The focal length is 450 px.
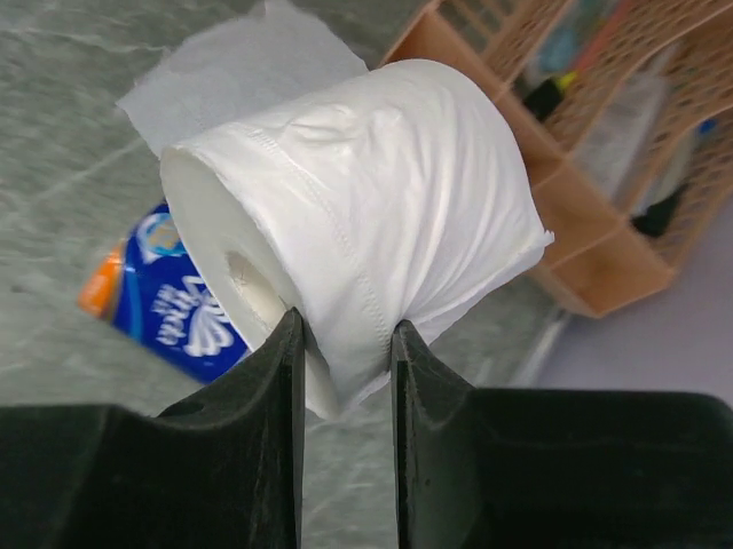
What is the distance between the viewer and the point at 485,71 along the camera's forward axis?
1.102ft

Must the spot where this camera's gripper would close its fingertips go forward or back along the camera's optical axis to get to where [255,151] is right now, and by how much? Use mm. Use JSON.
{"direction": "back", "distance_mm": 18}

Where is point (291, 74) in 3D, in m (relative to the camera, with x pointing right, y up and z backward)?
(-0.069, 0.163, -0.371)

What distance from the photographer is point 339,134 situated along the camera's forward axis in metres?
0.140

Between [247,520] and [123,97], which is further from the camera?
[123,97]

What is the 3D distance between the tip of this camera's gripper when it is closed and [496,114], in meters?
0.092

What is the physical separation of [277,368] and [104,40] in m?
0.355

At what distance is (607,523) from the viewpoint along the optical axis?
0.033 metres

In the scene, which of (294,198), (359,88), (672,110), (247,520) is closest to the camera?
(247,520)

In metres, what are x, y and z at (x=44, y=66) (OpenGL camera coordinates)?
(-0.239, 0.148, -0.322)

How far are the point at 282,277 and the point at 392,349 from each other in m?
0.040

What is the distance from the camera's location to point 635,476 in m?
0.032

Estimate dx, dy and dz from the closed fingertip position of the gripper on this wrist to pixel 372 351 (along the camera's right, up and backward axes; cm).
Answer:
(0.2, -0.8, 1.0)

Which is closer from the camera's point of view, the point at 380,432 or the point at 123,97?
the point at 123,97

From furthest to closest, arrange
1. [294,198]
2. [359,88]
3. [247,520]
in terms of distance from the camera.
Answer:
[359,88]
[294,198]
[247,520]

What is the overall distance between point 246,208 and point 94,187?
0.282 m

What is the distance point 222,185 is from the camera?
132 millimetres

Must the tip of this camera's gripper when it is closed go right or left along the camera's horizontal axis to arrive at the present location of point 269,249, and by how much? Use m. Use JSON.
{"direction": "left", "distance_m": 0.027}

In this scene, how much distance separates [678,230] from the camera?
16.86 inches

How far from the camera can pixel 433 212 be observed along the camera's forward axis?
0.484 ft

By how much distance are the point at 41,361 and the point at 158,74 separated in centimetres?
23.8

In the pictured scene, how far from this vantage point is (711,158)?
450mm

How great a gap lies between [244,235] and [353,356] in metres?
0.052

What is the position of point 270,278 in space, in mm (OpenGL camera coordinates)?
(-33, -2, -143)

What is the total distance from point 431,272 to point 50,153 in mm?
327

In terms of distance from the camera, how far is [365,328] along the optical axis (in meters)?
0.136

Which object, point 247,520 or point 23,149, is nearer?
point 247,520
